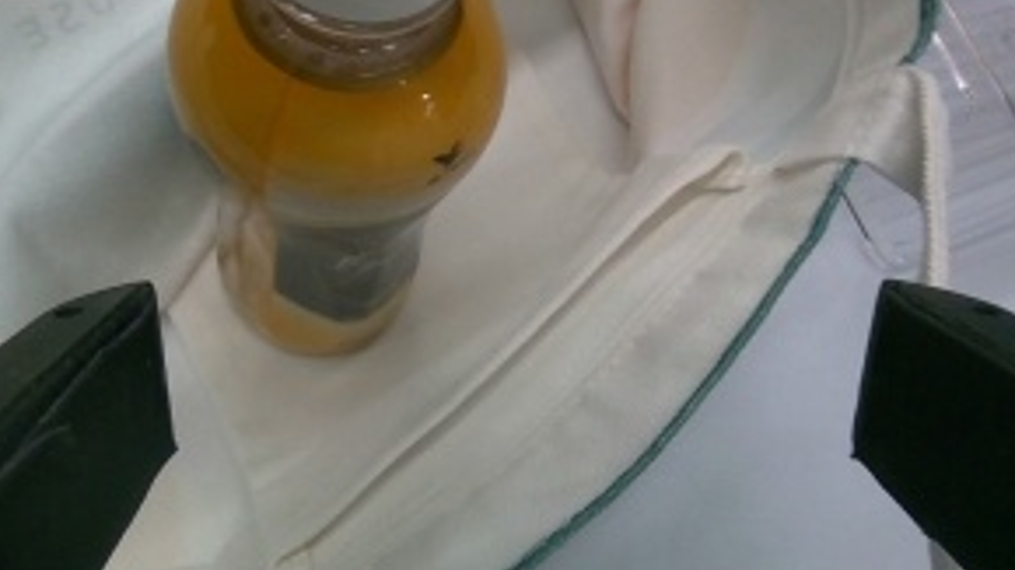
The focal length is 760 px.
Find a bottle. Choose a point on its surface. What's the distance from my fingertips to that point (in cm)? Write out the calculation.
Where the fingertips would meet: pixel (502, 312), depth: about 11.4 cm
Bottle: pixel (337, 43), depth: about 10.9 cm
Forward = object depth - fingertip depth = 10.9 - 11.4 = -0.5 cm
Right of the fingertips: about -2.4 cm
Down from the fingertips: about -3.9 cm
Total distance = sqrt(forward^2 + right^2 + down^2) = sqrt((-0.5)^2 + (-2.4)^2 + (-3.9)^2) = 4.6 cm
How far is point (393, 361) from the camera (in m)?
0.241
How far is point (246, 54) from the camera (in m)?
0.116
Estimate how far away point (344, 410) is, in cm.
23.3
